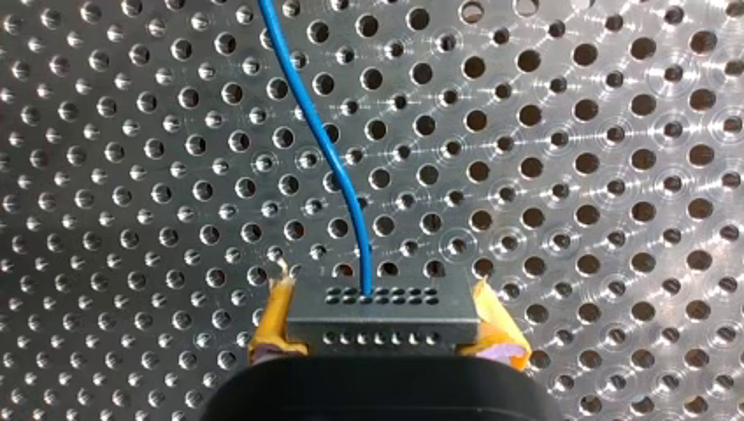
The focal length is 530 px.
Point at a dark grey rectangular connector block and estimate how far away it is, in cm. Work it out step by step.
Pixel: (416, 318)
Endpoints: (288, 315), (476, 315)
Size in pixels = 476 - 288 = 188 px
Physical size ≈ 4.3 cm
Depth = focal length × physical size / size in pixels = 530 × 4.3 / 188 = 12.1 cm
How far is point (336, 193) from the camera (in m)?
0.224
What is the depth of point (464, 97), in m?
0.207
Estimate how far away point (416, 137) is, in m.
0.214
